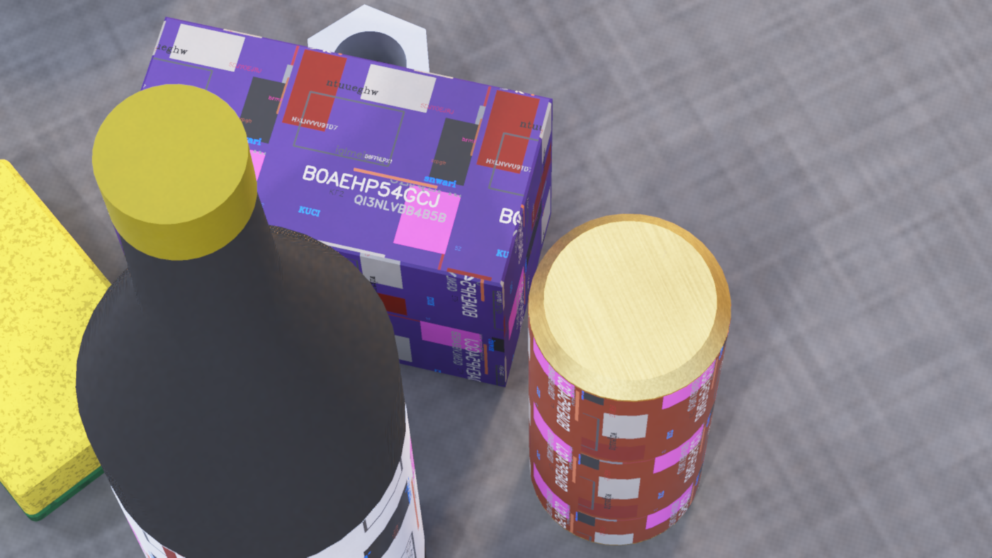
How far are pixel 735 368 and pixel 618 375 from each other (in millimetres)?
150

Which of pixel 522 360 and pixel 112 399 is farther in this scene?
pixel 522 360

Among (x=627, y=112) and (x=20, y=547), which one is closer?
(x=20, y=547)

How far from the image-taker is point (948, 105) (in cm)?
81.1

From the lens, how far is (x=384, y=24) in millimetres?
803

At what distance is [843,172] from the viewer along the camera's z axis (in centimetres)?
80.2

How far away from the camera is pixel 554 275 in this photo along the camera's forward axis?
0.643 m

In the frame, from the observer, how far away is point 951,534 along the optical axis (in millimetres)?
753

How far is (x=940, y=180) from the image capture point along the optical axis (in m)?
0.800

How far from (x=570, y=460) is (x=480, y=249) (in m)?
0.066

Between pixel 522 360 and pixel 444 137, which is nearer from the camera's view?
pixel 444 137

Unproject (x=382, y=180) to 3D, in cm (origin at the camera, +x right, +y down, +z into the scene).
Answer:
(-3.3, -2.9, 71.3)

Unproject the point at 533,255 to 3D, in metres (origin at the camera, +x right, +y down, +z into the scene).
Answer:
(0.012, -0.007, 0.771)

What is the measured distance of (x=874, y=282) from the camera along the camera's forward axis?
78.7 cm

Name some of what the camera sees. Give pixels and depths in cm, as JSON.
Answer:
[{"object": "can", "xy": [623, 374], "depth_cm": 63.2}, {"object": "bottle", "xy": [237, 358], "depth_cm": 52.8}]

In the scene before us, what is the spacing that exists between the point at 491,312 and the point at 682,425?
0.081 metres

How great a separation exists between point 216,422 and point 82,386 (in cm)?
4.7

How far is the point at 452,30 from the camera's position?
0.825m
